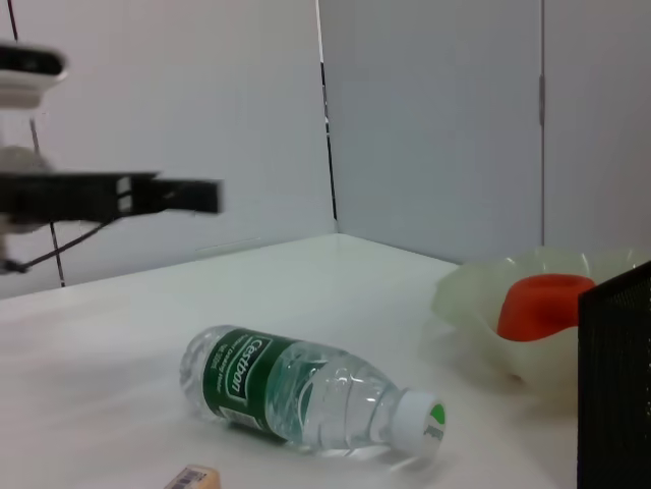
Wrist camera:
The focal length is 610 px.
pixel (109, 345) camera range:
576 mm
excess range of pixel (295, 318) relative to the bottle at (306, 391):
257 mm
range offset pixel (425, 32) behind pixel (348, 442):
374 mm
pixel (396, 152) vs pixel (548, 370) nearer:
pixel (548, 370)
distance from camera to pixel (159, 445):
394 mm
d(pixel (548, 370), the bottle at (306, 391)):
152 mm
